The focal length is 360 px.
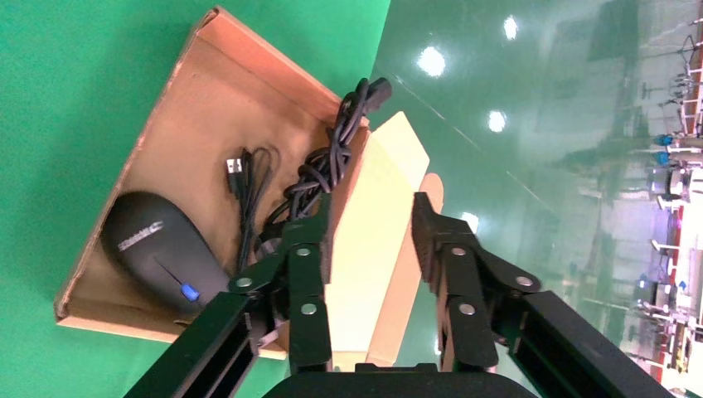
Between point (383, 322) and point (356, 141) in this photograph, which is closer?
point (356, 141)

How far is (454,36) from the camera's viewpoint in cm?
168.4

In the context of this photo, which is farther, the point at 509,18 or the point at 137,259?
the point at 509,18

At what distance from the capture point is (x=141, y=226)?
262mm

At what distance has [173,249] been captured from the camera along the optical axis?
276mm

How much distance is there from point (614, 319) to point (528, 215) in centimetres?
244.9

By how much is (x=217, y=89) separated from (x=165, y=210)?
110 millimetres

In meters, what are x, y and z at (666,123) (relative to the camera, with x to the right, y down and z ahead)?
(4.003, -1.010, 4.575)

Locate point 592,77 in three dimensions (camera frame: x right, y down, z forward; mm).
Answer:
(1963, -1032, 2947)

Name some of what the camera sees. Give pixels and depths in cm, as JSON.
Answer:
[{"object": "pale lid", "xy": [373, 248], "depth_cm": 41.9}]

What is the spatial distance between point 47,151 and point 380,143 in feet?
0.89

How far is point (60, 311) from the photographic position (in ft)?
0.72

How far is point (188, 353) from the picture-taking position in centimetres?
8.4

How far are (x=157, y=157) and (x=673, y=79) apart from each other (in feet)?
21.17

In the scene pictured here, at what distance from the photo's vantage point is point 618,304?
12.242 feet

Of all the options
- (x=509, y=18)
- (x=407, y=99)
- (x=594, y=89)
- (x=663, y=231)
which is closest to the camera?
(x=407, y=99)

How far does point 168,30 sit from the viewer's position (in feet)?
0.91

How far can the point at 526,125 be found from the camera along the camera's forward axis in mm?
2227
